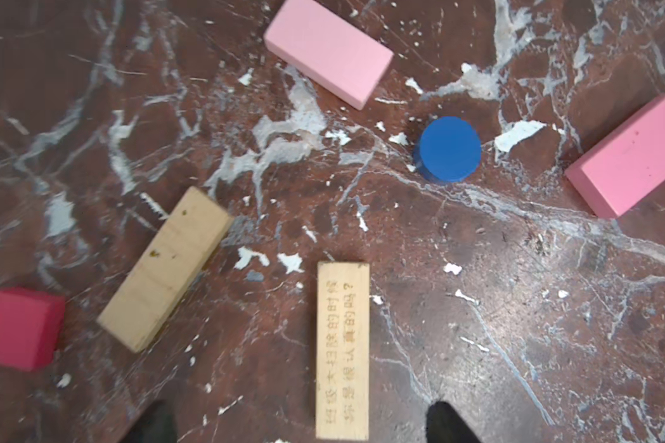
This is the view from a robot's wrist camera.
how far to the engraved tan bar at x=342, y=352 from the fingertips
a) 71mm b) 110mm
b) 110mm
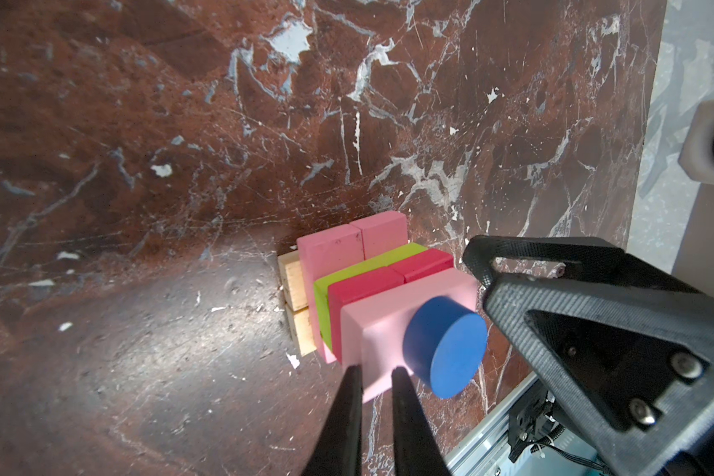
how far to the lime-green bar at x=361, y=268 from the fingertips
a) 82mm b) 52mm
b) 52mm
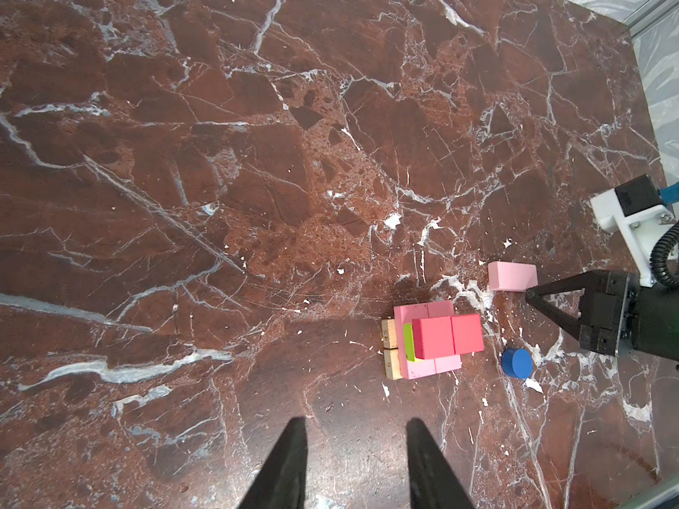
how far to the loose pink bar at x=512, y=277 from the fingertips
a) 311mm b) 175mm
a) 311mm
